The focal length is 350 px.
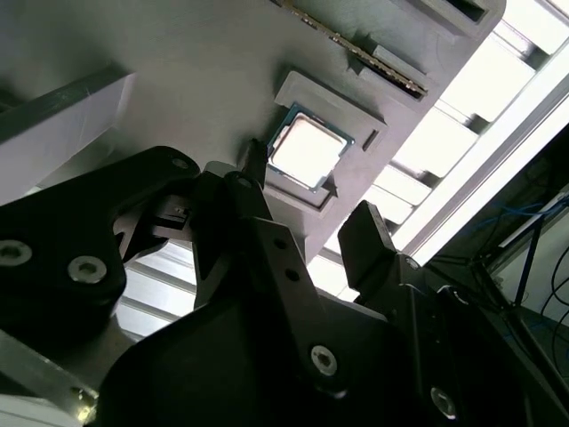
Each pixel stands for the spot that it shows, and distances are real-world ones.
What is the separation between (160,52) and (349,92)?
3.79 inches

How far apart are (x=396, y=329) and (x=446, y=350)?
1.3 cm

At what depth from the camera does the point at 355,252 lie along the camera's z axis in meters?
0.145

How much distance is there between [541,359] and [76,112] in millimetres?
1160

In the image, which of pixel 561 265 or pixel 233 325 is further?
pixel 561 265

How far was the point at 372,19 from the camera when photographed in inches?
6.37

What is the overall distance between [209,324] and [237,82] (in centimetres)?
14.1

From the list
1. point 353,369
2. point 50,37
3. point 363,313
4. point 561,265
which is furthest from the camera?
point 561,265

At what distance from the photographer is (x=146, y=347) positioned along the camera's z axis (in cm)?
6.1

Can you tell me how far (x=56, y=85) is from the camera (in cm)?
18.2

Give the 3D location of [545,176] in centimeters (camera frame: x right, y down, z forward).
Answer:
(85.7, -11.1, 113.8)

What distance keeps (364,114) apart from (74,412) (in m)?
0.161

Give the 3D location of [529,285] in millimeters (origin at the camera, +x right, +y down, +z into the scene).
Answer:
(880, 267, 1247)

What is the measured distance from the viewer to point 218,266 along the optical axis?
0.331 ft

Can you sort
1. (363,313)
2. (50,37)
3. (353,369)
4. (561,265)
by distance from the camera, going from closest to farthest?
(353,369)
(363,313)
(50,37)
(561,265)

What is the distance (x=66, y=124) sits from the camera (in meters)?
0.135

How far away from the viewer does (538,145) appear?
7.93 inches

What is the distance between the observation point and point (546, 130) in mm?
196

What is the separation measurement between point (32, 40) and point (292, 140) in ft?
0.447

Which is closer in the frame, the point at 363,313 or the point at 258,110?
the point at 363,313

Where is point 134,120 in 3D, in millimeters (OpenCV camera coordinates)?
(-81, -49, 191)

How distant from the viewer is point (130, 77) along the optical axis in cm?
17.7
